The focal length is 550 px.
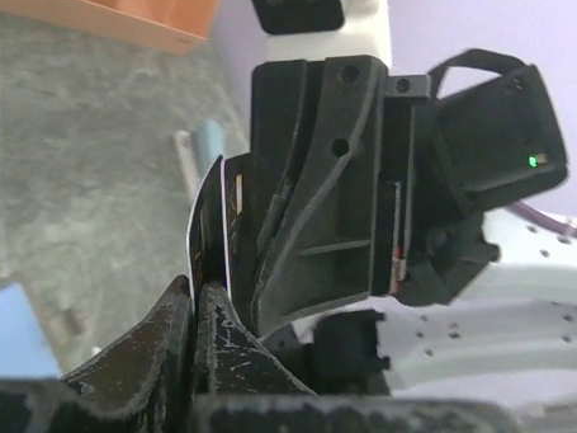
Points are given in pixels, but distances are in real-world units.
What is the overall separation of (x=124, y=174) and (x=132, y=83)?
12.1 centimetres

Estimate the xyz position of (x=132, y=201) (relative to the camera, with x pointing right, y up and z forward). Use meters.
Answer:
(-0.151, 0.015, 0.515)

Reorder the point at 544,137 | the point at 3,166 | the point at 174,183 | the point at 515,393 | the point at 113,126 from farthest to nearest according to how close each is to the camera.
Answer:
1. the point at 515,393
2. the point at 174,183
3. the point at 113,126
4. the point at 3,166
5. the point at 544,137

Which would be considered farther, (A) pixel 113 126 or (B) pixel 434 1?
(B) pixel 434 1

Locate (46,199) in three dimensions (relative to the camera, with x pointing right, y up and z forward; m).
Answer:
(-0.195, 0.013, 0.420)

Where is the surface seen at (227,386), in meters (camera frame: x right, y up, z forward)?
(-0.009, -0.024, 0.077)

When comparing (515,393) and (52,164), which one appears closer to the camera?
(52,164)

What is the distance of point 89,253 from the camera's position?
17.50 inches

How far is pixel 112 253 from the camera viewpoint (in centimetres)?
46.7

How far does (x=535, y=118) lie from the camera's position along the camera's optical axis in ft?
0.986

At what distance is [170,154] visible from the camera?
59.7cm

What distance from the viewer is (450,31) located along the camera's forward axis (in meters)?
0.729

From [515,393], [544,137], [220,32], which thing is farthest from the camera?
[220,32]

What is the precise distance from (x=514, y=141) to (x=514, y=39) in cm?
46.1

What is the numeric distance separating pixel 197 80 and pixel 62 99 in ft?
0.838

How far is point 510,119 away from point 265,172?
15.5cm

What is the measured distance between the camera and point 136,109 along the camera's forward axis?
569 millimetres

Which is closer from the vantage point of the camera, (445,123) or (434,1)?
(445,123)

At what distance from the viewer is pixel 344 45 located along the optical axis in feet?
0.839

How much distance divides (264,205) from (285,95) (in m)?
0.054

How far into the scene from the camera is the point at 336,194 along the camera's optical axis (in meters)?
0.232

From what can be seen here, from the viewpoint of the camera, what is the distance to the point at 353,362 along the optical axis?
513 millimetres

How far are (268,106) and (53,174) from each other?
0.274 meters
